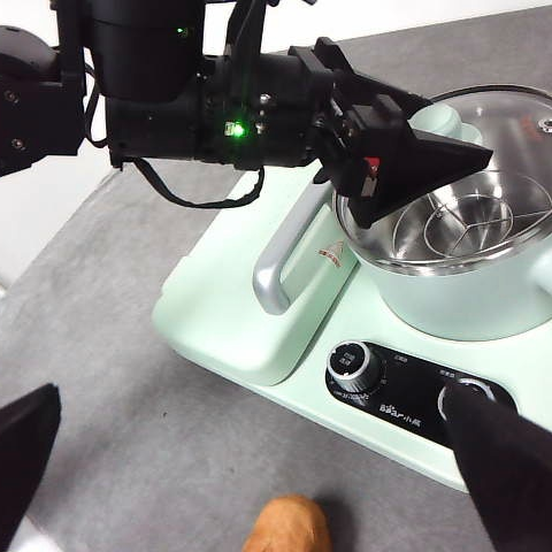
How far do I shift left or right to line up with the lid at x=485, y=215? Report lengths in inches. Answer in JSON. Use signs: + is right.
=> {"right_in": 6.2}
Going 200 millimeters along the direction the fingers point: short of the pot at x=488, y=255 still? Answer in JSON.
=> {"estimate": false}
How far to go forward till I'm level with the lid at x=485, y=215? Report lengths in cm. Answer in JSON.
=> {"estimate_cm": 23.7}
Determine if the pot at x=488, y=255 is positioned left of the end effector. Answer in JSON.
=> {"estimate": false}
